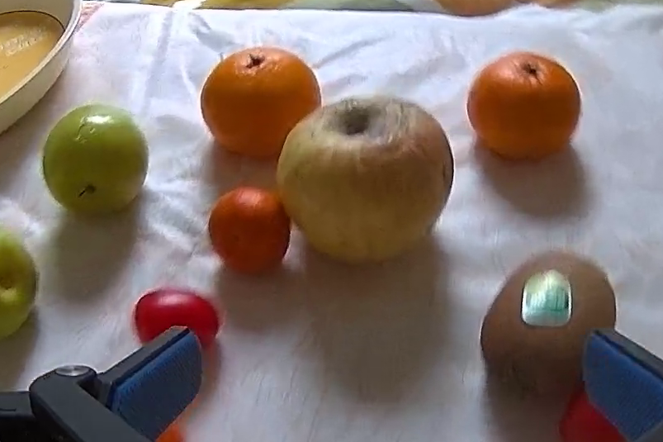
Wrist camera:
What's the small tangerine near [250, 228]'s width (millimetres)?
36 millimetres
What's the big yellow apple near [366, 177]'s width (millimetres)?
71 millimetres
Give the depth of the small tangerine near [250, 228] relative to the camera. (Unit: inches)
9.9 inches
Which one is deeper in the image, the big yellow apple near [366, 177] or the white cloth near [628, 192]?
the white cloth
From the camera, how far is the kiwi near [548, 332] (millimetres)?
209 millimetres
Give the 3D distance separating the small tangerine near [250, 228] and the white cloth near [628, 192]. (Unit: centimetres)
18.2 centimetres
